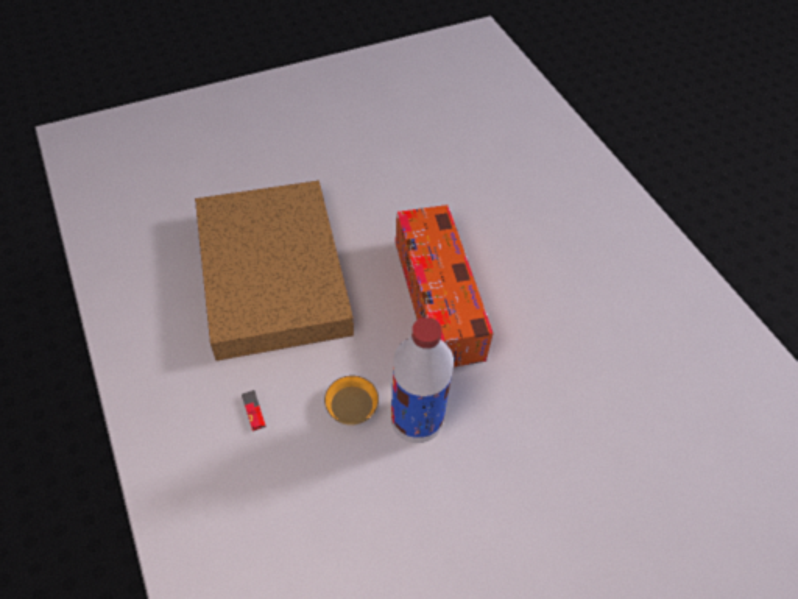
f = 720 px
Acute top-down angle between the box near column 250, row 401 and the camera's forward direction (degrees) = 24
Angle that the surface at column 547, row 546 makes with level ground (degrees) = 0
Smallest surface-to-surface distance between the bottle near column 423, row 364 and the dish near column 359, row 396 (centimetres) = 1.7
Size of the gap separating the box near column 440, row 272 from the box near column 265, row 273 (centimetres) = 8.7
